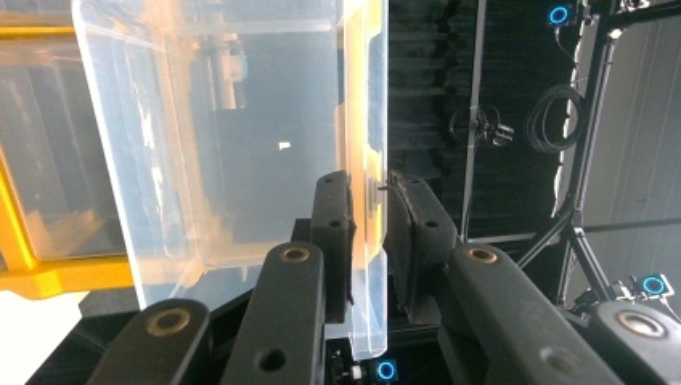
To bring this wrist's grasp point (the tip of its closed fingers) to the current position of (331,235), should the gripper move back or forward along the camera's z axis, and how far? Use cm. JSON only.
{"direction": "back", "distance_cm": 3.4}

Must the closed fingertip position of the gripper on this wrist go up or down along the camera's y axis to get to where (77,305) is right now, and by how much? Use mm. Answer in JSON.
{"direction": "down", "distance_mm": 136}

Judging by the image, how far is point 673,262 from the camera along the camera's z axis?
274.2 cm

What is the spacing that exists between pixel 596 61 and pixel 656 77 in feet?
6.086

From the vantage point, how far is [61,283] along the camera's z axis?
0.624ft

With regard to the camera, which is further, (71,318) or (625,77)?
(625,77)

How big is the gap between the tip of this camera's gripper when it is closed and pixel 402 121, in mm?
2046

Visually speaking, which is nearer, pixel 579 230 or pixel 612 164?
pixel 579 230

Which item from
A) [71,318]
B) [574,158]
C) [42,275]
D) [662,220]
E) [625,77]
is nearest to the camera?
[42,275]

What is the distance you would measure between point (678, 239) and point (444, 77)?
2.369 metres

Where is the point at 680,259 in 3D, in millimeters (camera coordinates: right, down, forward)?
(2670, 514, 2716)

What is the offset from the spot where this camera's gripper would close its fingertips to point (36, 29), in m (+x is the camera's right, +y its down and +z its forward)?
(-0.148, -0.083, 0.046)

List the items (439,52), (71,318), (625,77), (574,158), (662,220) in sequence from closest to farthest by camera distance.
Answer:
(71,318) → (574,158) → (439,52) → (625,77) → (662,220)

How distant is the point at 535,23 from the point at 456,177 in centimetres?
99.5

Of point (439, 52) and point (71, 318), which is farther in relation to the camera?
point (439, 52)

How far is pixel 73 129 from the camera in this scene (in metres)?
0.176

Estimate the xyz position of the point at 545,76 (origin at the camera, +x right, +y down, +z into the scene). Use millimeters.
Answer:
(1244, -709, 2087)

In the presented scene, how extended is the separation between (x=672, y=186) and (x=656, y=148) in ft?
1.178

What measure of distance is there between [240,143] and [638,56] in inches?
126.02

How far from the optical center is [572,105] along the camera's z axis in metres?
1.437

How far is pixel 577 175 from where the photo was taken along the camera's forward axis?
51.19 inches

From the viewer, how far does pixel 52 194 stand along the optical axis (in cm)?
18.4

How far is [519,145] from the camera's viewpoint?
7.320 feet

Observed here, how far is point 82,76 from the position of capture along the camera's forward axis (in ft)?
0.557

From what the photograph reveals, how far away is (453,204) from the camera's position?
2.254m

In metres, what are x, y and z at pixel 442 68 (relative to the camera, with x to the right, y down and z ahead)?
(0.606, -0.736, 2.037)

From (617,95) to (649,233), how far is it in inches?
46.00
